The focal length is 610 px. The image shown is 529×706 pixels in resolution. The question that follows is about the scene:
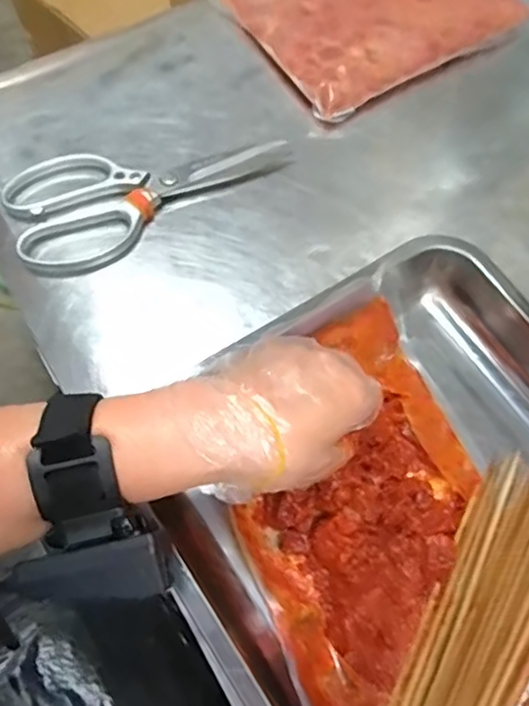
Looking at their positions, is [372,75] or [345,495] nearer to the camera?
[345,495]

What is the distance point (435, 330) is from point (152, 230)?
230 millimetres

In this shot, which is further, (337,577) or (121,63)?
(121,63)

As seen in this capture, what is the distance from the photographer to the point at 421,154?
1.736 ft

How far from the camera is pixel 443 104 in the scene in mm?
553

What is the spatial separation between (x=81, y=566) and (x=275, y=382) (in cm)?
12.7

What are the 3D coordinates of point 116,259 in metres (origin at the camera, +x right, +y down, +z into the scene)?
(-0.113, -0.071, 0.472)

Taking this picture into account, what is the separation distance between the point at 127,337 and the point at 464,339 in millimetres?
248

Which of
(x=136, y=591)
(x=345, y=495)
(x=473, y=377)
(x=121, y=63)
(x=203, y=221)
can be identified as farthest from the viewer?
(x=121, y=63)

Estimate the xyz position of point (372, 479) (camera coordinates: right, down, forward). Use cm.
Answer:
(6.6, 7.8, 37.3)

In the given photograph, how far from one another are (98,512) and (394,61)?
46.1cm

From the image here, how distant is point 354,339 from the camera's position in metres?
0.407

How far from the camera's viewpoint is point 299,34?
21.46 inches

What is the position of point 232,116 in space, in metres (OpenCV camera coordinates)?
(-0.028, -0.203, 0.538)

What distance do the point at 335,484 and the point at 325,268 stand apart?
18.0cm

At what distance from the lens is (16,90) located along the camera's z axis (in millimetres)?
562

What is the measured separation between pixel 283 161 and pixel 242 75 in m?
0.101

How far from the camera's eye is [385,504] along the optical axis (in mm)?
371

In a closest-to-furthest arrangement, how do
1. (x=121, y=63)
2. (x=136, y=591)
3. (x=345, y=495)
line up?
(x=136, y=591)
(x=345, y=495)
(x=121, y=63)

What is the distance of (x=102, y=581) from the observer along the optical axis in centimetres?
28.6

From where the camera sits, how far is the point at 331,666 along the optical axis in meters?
0.323

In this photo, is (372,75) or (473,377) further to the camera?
(372,75)

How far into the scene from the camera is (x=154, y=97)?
1.777ft
